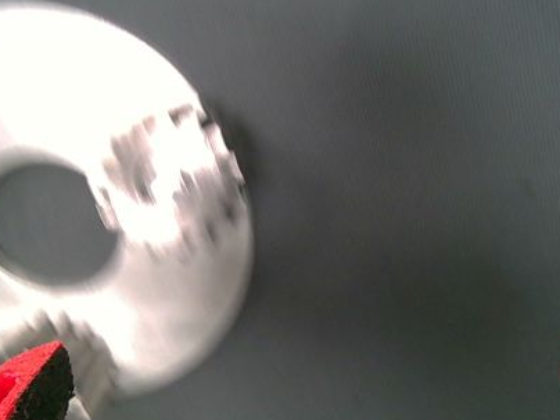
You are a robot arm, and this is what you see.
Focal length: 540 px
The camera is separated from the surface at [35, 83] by 161 millimetres.
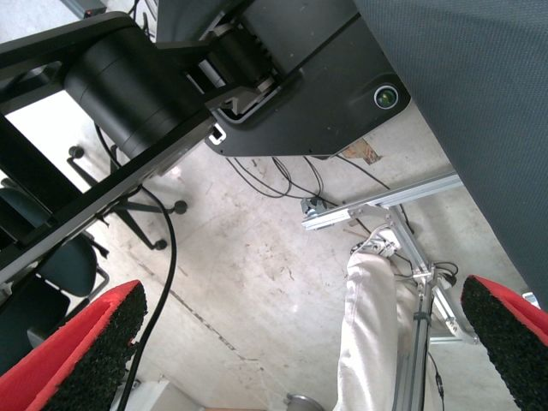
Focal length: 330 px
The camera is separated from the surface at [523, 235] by 163 millimetres.
